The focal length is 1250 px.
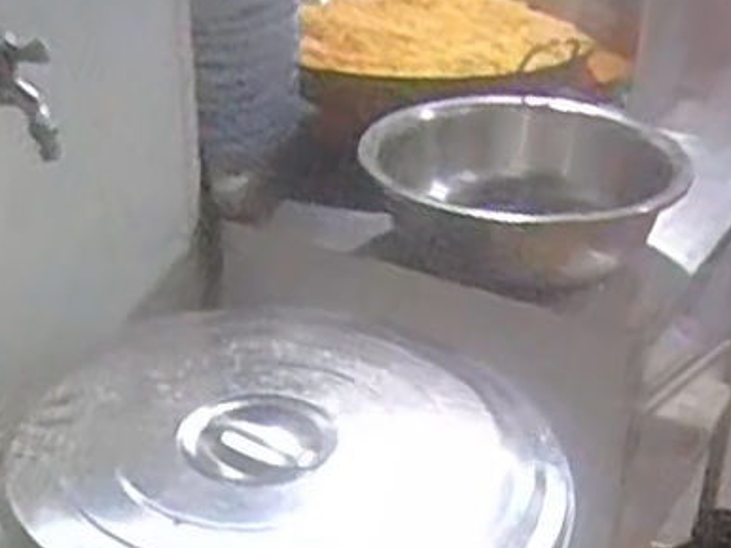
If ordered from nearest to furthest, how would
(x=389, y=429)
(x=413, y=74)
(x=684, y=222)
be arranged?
(x=389, y=429) → (x=684, y=222) → (x=413, y=74)

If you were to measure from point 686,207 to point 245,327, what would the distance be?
609 mm

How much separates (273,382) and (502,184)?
540 mm

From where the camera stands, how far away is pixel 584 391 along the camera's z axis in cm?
155.5

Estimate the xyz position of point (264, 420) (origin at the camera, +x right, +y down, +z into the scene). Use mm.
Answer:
(-91, 131, 1118)

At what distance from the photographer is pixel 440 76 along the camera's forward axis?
1721 millimetres

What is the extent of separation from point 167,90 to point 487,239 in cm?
41.9

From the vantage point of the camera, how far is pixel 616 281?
1.429 m

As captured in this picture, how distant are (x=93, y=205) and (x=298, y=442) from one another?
1.046 ft

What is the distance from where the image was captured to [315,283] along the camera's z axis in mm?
1567

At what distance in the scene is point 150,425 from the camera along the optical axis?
1.095 m

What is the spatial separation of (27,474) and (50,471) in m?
0.019

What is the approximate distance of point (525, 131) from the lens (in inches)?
62.61

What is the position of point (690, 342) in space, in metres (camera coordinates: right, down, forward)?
(0.485, 0.102, 1.858)

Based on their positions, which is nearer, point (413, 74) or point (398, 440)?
point (398, 440)

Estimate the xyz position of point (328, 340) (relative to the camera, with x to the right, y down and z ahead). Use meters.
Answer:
(-0.036, 0.065, 1.230)

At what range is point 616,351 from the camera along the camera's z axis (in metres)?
1.506

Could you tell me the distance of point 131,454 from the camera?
3.427 feet

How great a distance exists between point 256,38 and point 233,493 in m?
0.685

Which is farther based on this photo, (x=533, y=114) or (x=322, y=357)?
(x=533, y=114)

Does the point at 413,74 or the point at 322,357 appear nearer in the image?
the point at 322,357

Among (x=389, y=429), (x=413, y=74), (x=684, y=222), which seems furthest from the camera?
(x=413, y=74)

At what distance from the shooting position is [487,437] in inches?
46.97
